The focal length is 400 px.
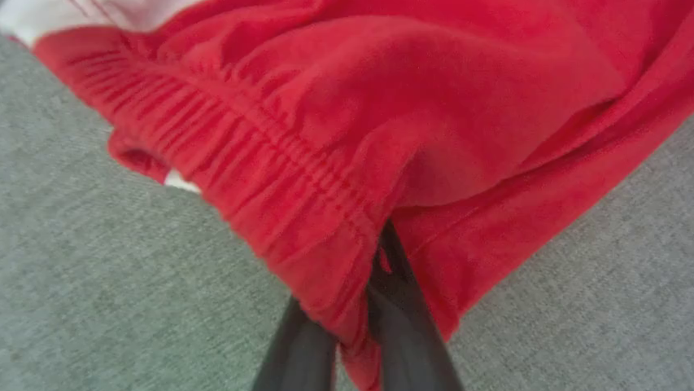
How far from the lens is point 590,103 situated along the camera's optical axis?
109 millimetres

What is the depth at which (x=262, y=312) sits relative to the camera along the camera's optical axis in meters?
0.12

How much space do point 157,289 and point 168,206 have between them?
24 millimetres

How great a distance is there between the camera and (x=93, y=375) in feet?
0.39

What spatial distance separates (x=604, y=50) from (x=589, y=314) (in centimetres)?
8.1

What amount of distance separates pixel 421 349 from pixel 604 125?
90 millimetres

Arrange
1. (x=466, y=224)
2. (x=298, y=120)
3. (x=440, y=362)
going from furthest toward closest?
1. (x=466, y=224)
2. (x=298, y=120)
3. (x=440, y=362)

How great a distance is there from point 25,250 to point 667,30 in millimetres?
211

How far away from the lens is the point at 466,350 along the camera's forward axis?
11.6 centimetres

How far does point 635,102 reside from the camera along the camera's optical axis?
0.11 m

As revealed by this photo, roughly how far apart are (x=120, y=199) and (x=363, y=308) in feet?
0.28

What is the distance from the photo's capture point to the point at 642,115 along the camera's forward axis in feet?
0.38

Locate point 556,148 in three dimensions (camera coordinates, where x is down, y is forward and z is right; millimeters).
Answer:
(-13, 110, 60)

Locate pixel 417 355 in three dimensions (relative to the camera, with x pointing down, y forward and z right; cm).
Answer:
(2.5, 6.4, 1.1)

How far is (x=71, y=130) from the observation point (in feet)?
0.41

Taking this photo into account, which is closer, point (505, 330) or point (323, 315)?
point (323, 315)

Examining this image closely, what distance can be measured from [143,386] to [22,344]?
38mm

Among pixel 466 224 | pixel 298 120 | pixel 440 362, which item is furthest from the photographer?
pixel 466 224

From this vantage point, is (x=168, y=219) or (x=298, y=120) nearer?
(x=298, y=120)

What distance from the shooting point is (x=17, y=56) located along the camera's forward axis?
0.13 meters

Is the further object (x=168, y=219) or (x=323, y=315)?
(x=168, y=219)

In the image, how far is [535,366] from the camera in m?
0.12

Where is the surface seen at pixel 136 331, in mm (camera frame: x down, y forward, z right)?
(38, 118, -59)
